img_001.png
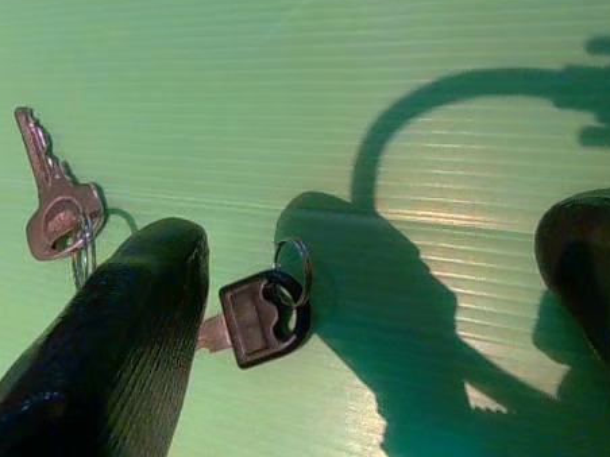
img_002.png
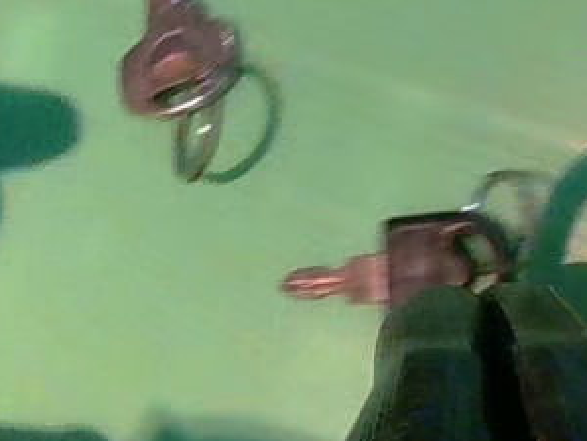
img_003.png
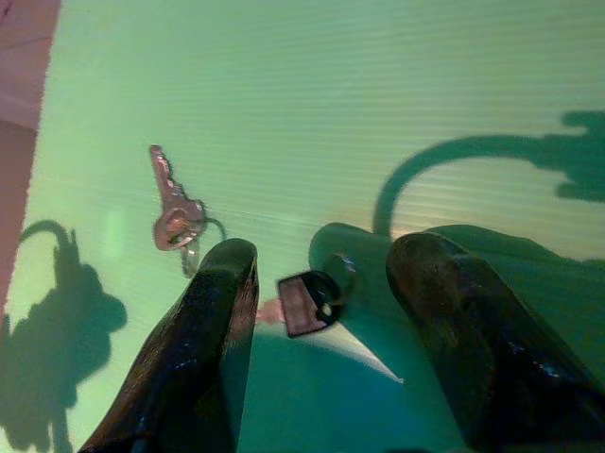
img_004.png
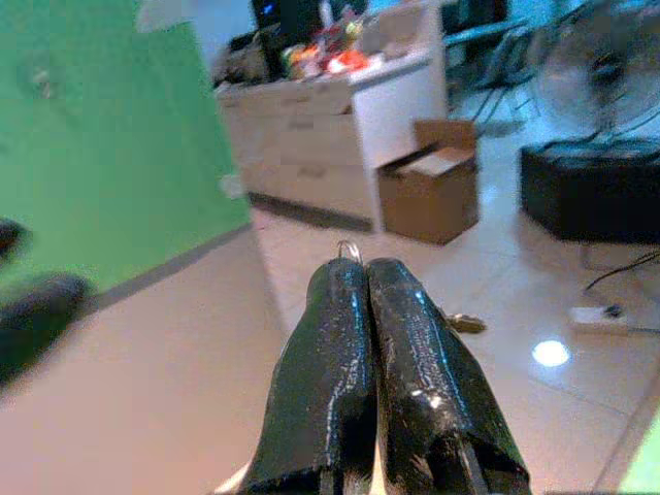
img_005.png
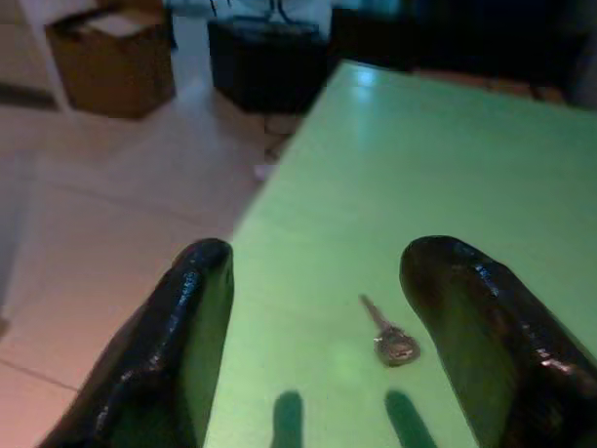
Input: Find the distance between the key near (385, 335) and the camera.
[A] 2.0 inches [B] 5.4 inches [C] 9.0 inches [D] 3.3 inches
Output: C
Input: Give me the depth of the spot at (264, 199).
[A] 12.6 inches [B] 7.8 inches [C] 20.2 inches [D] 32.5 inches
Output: A
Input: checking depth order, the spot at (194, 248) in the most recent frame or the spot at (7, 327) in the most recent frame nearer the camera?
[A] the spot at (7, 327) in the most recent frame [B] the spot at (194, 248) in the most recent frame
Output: B
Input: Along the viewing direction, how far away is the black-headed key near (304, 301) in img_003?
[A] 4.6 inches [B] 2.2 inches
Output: A
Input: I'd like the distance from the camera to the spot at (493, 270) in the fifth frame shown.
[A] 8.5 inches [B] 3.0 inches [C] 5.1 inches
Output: B
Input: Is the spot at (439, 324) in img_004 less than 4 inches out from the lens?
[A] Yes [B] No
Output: A
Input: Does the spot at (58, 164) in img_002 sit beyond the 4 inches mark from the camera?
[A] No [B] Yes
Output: B
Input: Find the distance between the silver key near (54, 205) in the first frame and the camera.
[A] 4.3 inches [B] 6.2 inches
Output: B
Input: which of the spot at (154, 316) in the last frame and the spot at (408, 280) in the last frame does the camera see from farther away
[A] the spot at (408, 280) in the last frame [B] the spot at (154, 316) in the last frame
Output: A
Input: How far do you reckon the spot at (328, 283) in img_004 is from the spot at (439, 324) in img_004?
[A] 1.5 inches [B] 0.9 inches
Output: B
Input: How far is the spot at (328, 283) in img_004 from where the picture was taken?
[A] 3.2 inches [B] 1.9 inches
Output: A
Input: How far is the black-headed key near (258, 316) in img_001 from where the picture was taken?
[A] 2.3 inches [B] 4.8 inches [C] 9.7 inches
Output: B
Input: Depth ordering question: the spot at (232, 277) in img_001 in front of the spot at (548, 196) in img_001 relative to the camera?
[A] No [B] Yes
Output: A
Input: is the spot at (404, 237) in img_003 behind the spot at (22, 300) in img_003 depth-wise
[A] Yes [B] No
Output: B
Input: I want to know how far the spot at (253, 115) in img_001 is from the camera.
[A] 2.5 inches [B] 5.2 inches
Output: B
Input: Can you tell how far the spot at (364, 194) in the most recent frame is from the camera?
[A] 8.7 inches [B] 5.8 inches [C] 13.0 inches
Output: C
